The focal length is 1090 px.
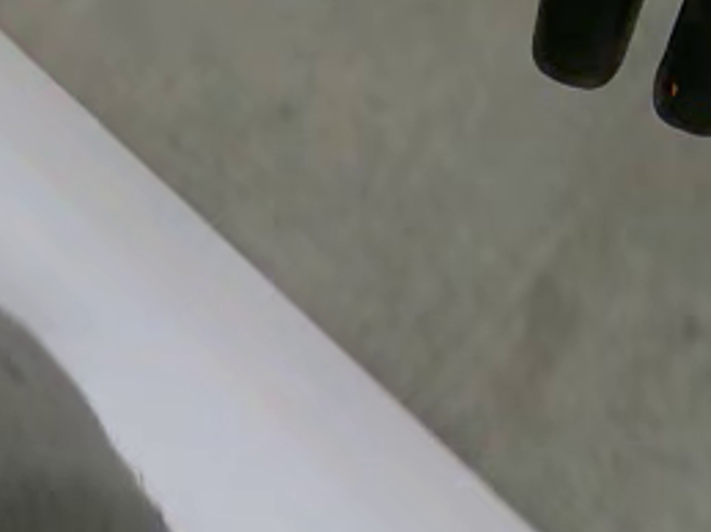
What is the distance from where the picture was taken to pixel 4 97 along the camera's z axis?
781 millimetres

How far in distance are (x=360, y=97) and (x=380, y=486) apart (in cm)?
28.0

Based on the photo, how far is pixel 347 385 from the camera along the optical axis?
68.5 cm

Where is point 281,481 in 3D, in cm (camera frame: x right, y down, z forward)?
(-3.8, 10.9, 54.1)

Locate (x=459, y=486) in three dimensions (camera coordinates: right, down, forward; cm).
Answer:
(6.2, 13.3, 64.8)

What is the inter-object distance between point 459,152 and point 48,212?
0.863ft

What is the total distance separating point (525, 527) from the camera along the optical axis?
0.66 m

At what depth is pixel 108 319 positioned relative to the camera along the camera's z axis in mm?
584

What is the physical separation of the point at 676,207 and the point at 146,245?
32.5 centimetres

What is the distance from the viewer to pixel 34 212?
2.137 feet

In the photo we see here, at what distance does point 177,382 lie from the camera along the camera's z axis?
565 millimetres

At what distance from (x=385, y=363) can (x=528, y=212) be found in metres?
0.13

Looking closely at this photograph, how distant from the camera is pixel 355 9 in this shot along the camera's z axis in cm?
75.1

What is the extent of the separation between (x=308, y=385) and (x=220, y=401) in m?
0.09

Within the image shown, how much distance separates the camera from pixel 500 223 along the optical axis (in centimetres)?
69.1

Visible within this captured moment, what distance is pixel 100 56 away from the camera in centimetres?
85.3

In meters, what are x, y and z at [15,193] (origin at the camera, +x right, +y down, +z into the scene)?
(-0.211, -0.045, 0.659)

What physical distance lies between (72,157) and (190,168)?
8.9 cm
